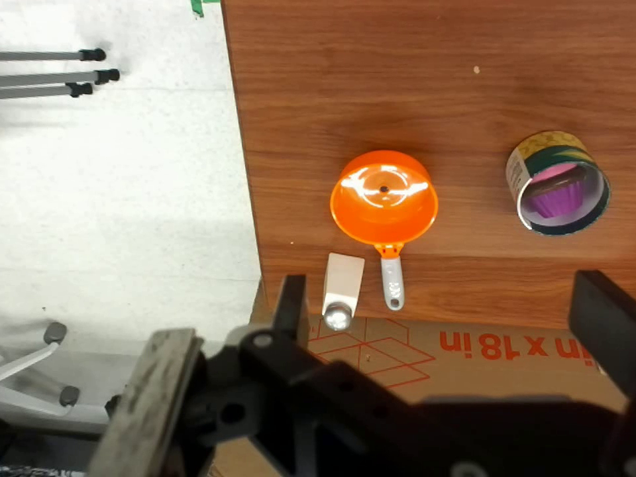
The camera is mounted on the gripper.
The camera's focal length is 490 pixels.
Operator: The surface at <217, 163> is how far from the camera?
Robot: around 129.6 cm
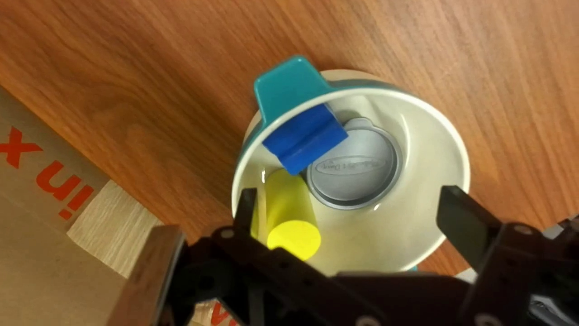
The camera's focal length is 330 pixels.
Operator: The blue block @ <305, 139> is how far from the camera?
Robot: around 17.7 cm
